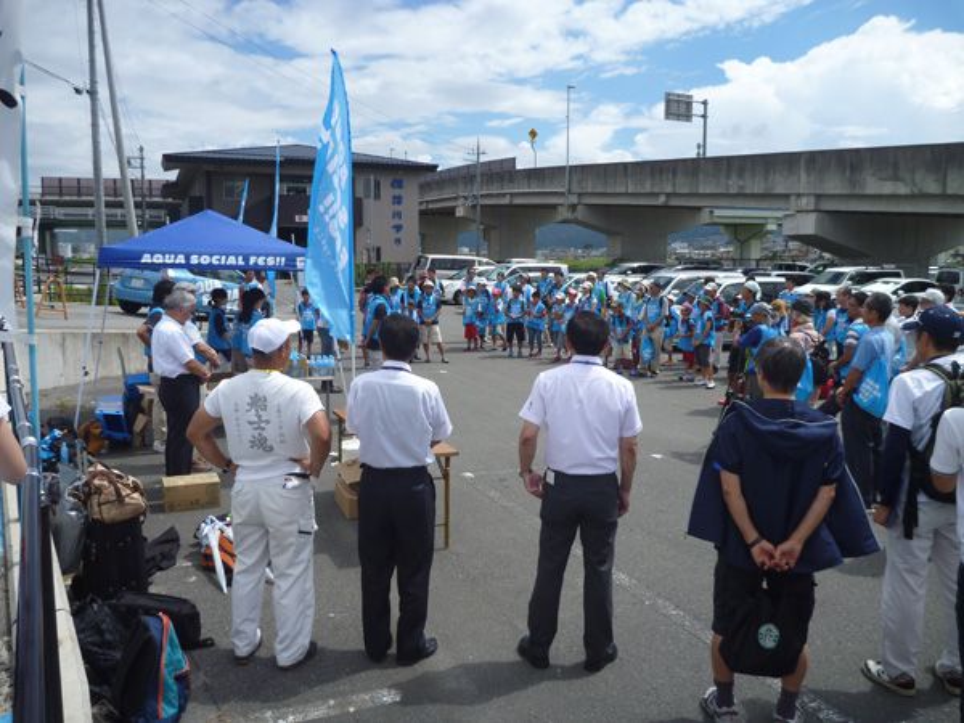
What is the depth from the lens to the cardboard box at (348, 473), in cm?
640.6
